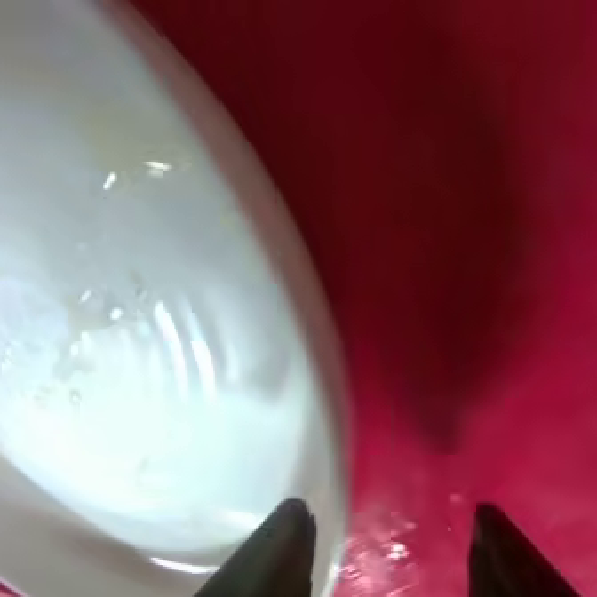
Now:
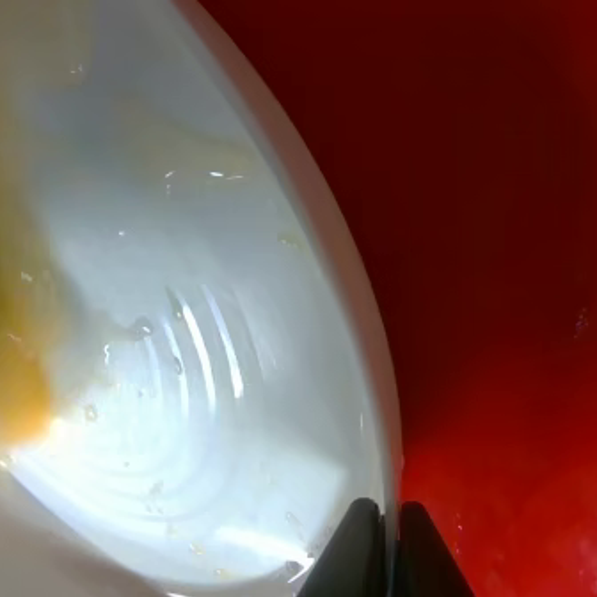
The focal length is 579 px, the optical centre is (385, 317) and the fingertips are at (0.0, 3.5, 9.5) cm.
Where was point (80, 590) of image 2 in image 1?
[85, 563]
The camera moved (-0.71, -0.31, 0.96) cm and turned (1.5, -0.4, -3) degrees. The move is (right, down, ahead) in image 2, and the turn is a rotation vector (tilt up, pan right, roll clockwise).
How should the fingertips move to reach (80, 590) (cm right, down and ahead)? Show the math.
Match in image 1: (85, 563)
Lens distortion: small
With the camera's turn undone = (85, 563) rotated by (-1.5, 0.4, 3) degrees = (74, 564)
Parallax in y = 564 - 590 = -26 px
Pixels from centre = 564 - 317 = 247 px
Depth = (focal length * move down - pixels from centre * move ahead) / parallax = (579 * (-0.31) - 247 * 0.96) / (-26) = (-179.49 - 237.12) / (-26) = -416.61 / (-26) = 16.0 cm
Right of the camera ≈ -8.5 cm
Down from the camera ≈ 7.7 cm
From the fingertips = (right, down, depth) - fingertips = (-8.5, 7.7, 16.0) - (0.0, 3.5, 9.5) = (-8.5, 4.2, 6.5) cm
Would closing now pinch that exact spot? no
